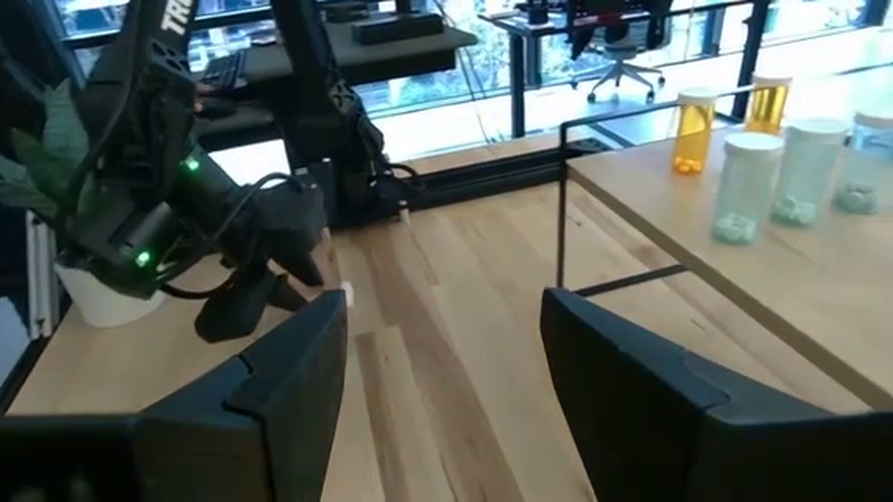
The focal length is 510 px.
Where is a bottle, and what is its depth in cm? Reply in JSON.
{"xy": [753, 150], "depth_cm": 26.8}
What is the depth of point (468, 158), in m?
0.813
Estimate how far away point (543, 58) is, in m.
3.456
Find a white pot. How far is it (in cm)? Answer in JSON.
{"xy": [108, 307], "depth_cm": 53.6}
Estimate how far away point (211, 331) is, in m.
0.421
